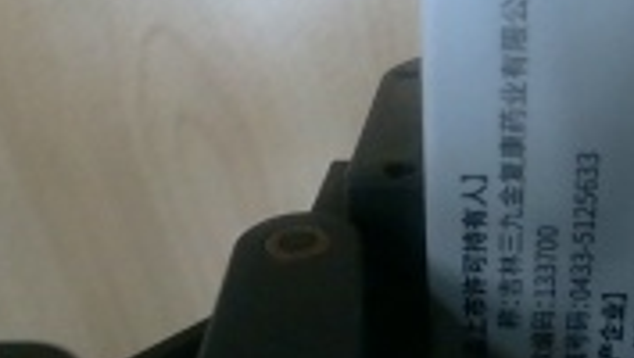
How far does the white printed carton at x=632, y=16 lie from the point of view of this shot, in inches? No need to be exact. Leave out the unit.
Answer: 2
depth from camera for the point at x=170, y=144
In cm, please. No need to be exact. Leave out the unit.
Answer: 19
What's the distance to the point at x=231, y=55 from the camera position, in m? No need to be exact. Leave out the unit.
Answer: 0.18
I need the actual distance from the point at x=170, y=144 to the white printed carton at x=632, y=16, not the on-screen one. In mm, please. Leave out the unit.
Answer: 148
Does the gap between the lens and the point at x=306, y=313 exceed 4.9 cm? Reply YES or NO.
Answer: YES
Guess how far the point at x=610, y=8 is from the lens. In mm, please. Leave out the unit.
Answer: 58
